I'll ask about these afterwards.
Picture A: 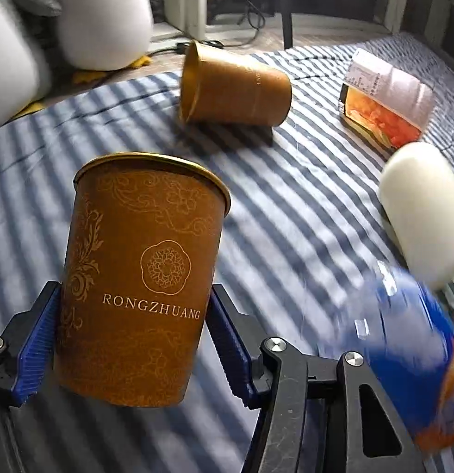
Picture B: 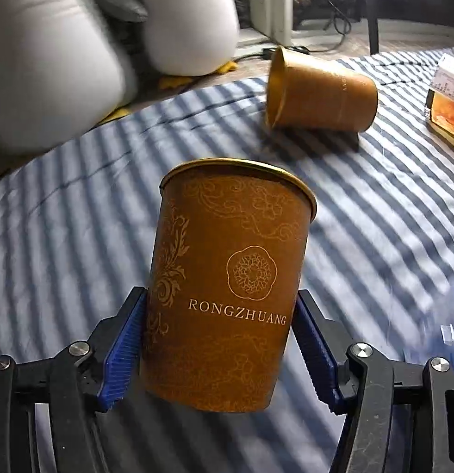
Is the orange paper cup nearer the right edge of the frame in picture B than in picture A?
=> yes
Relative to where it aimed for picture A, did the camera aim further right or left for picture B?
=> left
